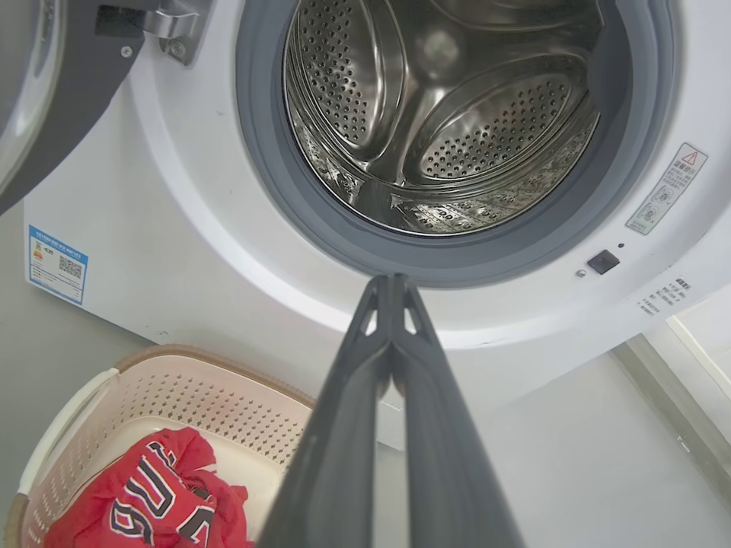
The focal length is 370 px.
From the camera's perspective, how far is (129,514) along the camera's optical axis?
0.33m

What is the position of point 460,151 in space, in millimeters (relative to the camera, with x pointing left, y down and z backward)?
(-181, -236, -701)

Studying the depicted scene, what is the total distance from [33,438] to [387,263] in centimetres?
44.4

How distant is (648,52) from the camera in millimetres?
231

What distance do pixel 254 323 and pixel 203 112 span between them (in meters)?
0.24

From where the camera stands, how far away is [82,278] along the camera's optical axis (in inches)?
18.55

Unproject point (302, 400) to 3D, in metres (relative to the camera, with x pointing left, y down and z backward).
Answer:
(0.077, 0.156, -0.470)

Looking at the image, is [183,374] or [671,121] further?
[183,374]

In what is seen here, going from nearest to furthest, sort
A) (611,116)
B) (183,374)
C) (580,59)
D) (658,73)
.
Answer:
(658,73) < (611,116) < (183,374) < (580,59)

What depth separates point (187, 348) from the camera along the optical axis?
433mm

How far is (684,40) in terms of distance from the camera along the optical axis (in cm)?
22.5

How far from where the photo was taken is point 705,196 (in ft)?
0.93

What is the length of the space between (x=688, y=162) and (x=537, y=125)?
1.381ft

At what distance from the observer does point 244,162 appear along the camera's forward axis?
1.155 ft

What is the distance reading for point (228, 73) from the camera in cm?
30.3

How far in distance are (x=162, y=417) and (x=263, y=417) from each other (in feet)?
0.41

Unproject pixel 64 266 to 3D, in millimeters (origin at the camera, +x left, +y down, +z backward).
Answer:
(358, -9, -465)

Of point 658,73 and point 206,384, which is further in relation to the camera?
point 206,384

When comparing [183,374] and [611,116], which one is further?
[183,374]

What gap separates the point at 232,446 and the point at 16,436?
234mm

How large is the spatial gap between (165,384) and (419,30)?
0.62 metres

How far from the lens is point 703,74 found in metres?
0.23

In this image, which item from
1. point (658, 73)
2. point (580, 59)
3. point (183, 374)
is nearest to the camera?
point (658, 73)
